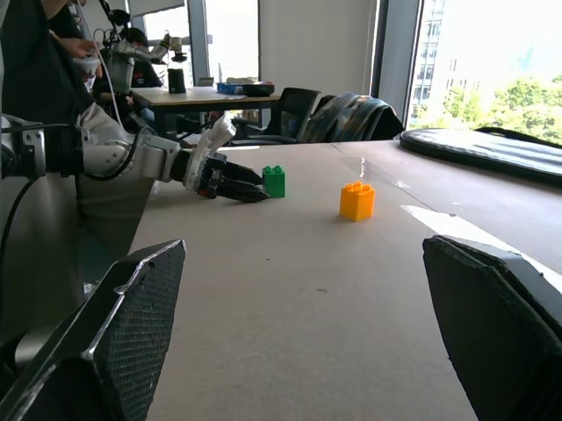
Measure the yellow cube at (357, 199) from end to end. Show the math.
Physical size ≈ 4.9 cm
Opposite edges: (355, 221), (359, 182)
Size in pixels = √((359 − 355)² + (221 − 182)²) = 39 px
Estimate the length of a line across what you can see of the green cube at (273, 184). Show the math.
Physical size ≈ 4.2 cm
Opposite edges: (273, 167), (273, 197)
Size in pixels = 197 − 167 = 30 px
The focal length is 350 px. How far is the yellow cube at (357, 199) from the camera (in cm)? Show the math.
Depth = focal length × physical size ÷ size in pixels = 350 × 4.9 ÷ 39 = 44.0 cm
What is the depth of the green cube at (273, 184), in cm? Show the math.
Depth = focal length × physical size ÷ size in pixels = 350 × 4.2 ÷ 30 = 49.0 cm
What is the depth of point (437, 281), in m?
0.093
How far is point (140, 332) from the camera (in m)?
0.070
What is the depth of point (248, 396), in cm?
20.7
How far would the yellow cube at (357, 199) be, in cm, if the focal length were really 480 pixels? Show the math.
Depth = focal length × physical size ÷ size in pixels = 480 × 4.9 ÷ 39 = 60.3 cm
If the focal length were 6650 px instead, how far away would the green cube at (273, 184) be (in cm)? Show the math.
Depth = focal length × physical size ÷ size in pixels = 6650 × 4.2 ÷ 30 = 931.0 cm
